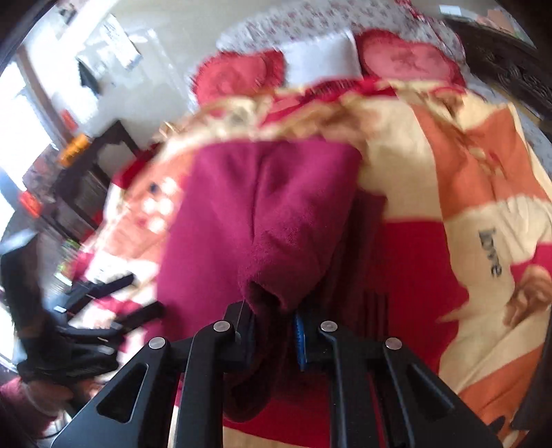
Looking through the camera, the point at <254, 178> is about 6.9in away.
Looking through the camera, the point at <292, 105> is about 13.9in away.
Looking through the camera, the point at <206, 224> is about 7.1in away.
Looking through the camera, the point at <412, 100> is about 11.3in away.
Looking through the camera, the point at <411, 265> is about 6.3in away.
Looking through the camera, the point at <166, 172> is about 14.8in away.
